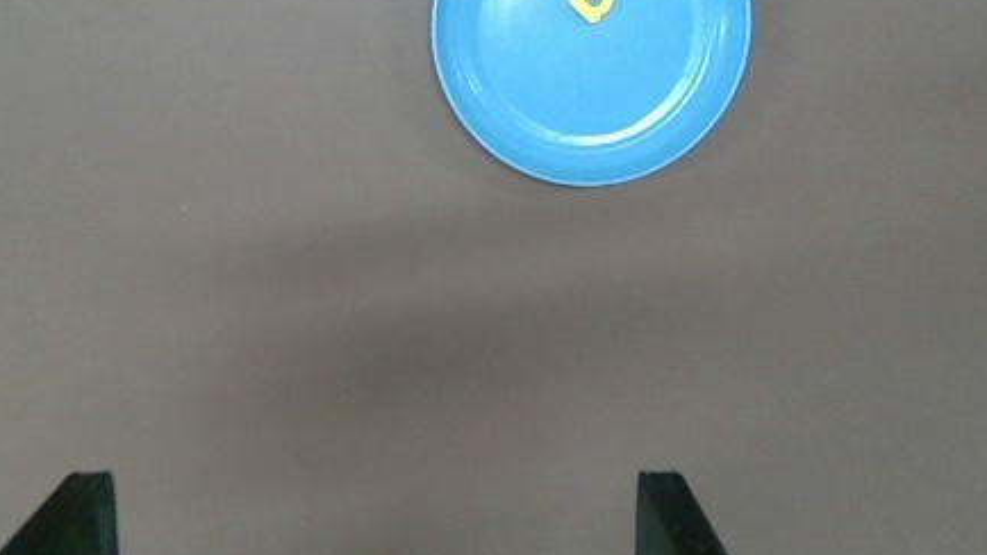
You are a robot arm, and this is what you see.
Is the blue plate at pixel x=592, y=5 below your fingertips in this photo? No.
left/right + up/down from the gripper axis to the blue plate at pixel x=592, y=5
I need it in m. It's 0.108 meters right and 0.123 meters up.
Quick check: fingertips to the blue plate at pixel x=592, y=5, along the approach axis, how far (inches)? 15.8 inches in the pointing direction.
